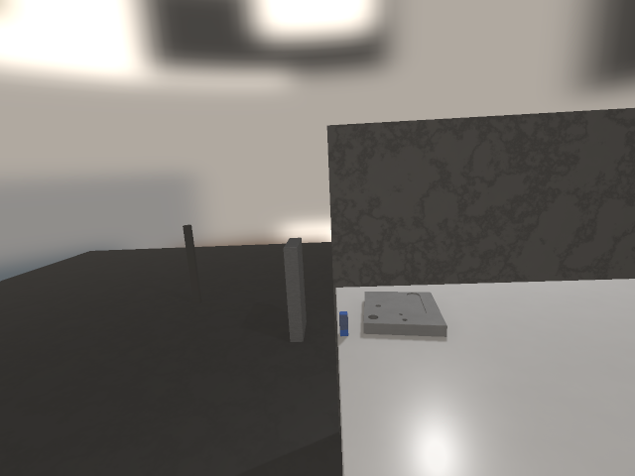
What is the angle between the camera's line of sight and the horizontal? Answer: Roughly 12°.
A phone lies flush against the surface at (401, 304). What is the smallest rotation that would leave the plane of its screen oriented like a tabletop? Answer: Roughly 0°.
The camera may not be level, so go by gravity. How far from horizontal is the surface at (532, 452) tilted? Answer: Roughly 0°.
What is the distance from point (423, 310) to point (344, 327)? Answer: Roughly 8 in.
